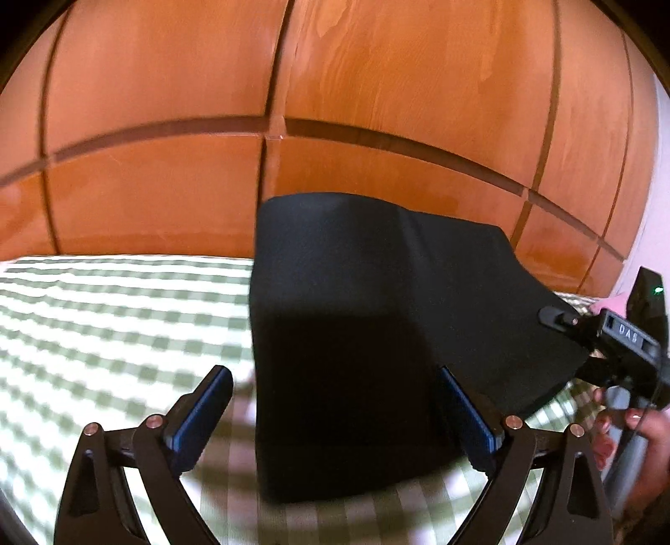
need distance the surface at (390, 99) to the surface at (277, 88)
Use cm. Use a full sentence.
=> The vector from the surface at (390, 99) to the surface at (277, 88) has a length of 13.0 centimetres.
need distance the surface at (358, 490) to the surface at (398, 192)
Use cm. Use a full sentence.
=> The vector from the surface at (358, 490) to the surface at (398, 192) has a length of 31.1 centimetres.
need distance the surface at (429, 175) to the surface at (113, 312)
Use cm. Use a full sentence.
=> The vector from the surface at (429, 175) to the surface at (113, 312) has a length of 38.5 centimetres.
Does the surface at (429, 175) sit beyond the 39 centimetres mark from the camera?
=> Nope
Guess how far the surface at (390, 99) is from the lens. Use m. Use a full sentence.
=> From where the picture was taken, the surface at (390, 99) is about 0.235 metres away.
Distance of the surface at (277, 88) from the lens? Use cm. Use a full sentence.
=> The z-distance from the camera to the surface at (277, 88) is 21.5 centimetres.
